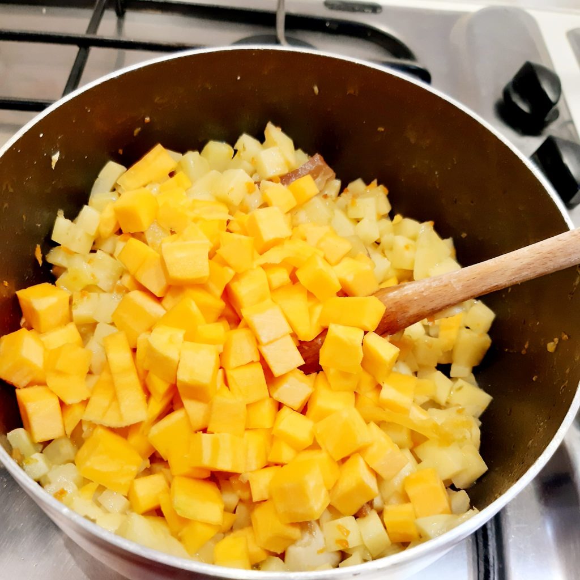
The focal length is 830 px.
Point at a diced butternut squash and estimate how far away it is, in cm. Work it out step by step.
Pixel: (299, 492)
Endpoints: (298, 521), (299, 461)
Span in pixels = sqrt((299 - 298)^2 + (521 - 461)^2) = 60 px
Real span: about 2.1 cm
Depth = focal length * real span / span in pixels = 830 * 2.1 / 60 = 29.1 cm
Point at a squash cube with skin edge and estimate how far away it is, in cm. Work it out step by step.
Pixel: (124, 379)
Endpoints: (114, 333), (137, 421)
Span in pixels = sqrt((137 - 114)^2 + (421 - 333)^2) = 91 px
Real span: about 3.5 cm
Depth = focal length * real span / span in pixels = 830 * 3.5 / 91 = 31.9 cm
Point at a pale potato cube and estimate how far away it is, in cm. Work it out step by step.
Pixel: (373, 533)
Endpoints: (367, 514), (380, 553)
Span in pixels = sqrt((380 - 367)^2 + (553 - 514)^2) = 41 px
Real span: about 1.5 cm
Depth = focal length * real span / span in pixels = 830 * 1.5 / 41 = 30.4 cm
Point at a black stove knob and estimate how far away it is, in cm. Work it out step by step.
Pixel: (531, 98)
Endpoints: (520, 129), (542, 65)
Span in pixels = sqrt((542 - 520)^2 + (129 - 65)^2) = 68 px
Real span: about 3.3 cm
Depth = focal length * real span / span in pixels = 830 * 3.3 / 68 = 40.3 cm
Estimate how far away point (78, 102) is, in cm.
33.3
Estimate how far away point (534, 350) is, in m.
0.335
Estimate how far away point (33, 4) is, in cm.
42.1
